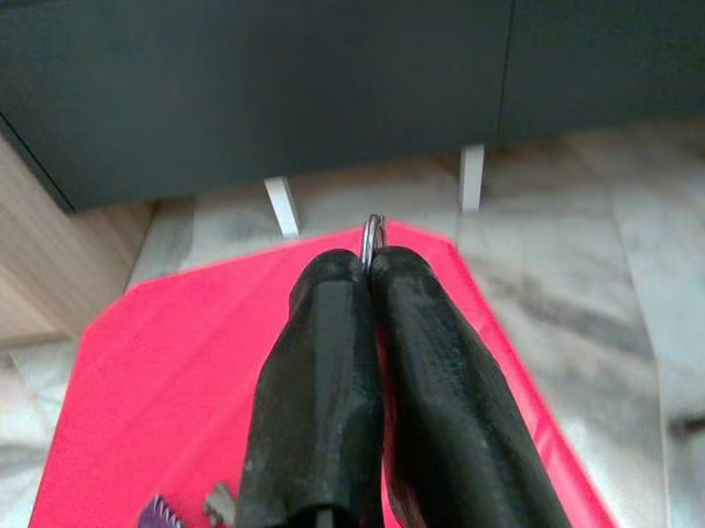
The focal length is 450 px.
The distance between the lens and the spot at 187,354 is 28.2 cm.
The distance between the lens and the spot at 250,464 is 5.9 cm.
The distance between the lens and the spot at 126,404 is 26.4 cm.
The distance between the lens and the spot at 221,316 is 29.9 cm.
The distance between the lens and the spot at 85,211 is 80.2 cm.
The distance between the lens and the spot at 571,407 is 65.2 cm.
The z-distance from the camera to the spot at 703,226 is 84.1 cm.
The segment joining the spot at 703,226 and the spot at 250,464 has a length of 104.0 cm.
